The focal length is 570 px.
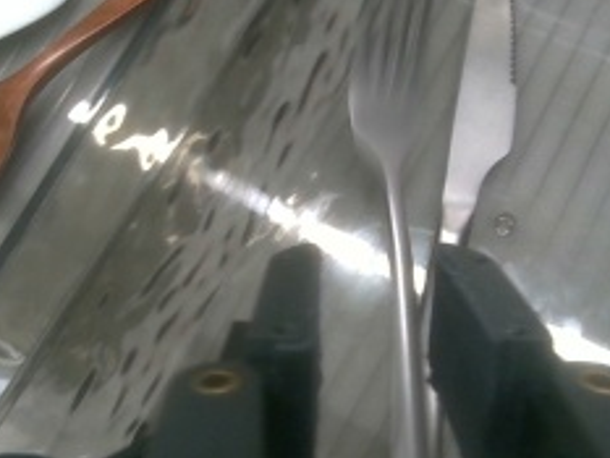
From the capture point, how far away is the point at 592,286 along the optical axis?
18.2cm

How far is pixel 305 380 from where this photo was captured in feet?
0.25

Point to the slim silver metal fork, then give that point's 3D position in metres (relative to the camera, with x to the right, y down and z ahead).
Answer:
(399, 134), at (0.033, -0.033, 0.199)

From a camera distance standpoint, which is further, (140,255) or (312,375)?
(140,255)

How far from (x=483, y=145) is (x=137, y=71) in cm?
11.9

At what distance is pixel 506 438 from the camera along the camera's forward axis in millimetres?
75

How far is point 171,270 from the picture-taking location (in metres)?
0.15

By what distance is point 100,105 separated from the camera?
138 mm

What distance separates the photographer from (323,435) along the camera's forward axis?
0.18 metres

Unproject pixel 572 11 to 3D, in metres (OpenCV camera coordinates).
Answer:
(0.100, -0.081, 0.211)

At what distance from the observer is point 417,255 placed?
0.19 metres

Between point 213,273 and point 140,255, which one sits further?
point 213,273

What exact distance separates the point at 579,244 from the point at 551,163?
3.0 cm

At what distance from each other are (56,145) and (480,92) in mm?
161

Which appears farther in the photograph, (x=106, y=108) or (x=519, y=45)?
(x=519, y=45)

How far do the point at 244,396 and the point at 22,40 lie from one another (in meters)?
0.22

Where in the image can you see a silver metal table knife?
(485,82)

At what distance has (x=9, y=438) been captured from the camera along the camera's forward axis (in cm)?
11.8

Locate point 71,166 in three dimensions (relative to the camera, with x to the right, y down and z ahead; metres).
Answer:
(-0.055, -0.015, 0.136)
